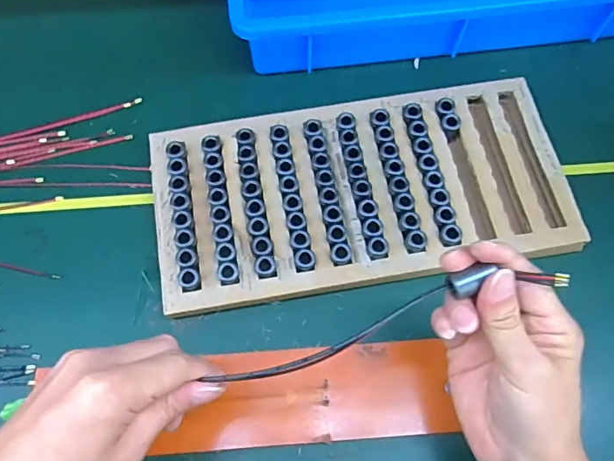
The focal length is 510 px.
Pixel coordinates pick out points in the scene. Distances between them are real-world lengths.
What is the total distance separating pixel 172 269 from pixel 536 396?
11.25 inches

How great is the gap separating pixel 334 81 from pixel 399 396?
1.082 feet

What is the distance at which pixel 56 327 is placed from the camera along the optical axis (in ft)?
1.390

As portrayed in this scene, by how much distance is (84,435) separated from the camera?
0.817 ft

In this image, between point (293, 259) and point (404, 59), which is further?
point (404, 59)

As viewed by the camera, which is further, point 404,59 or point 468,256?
point 404,59

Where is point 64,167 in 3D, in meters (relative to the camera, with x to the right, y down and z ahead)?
(-0.232, -0.059, 0.489)

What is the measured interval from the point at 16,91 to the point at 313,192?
35.5 cm

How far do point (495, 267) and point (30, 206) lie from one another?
40.4 cm

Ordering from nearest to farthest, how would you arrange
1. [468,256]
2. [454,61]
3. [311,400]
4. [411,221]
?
1. [468,256]
2. [311,400]
3. [411,221]
4. [454,61]

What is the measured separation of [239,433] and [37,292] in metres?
0.213

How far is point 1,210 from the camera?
467 mm

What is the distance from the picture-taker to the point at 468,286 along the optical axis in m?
0.298

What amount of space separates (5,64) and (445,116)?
463mm

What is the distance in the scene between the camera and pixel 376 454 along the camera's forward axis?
1.231 feet

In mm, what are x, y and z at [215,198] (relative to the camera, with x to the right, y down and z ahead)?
(-79, -27, 438)

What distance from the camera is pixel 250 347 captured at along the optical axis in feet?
1.365

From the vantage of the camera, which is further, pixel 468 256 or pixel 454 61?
pixel 454 61

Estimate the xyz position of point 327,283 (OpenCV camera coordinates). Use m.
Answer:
(0.018, 0.045, 0.417)

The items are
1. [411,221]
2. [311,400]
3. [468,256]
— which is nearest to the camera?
[468,256]

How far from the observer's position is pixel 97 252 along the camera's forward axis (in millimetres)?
448

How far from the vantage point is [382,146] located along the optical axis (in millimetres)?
459

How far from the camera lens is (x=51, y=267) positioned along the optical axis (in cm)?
44.1
